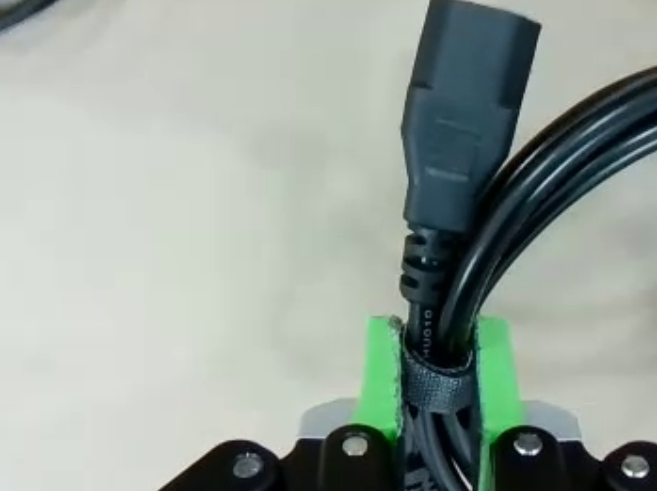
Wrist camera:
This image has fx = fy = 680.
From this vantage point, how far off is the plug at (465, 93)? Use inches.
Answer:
4.7
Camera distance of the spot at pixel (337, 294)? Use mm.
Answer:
231
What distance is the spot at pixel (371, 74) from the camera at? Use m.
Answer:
0.199
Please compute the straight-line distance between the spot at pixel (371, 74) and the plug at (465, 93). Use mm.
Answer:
85
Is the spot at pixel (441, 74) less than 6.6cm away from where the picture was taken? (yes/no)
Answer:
no
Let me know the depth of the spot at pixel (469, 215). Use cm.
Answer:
12.5
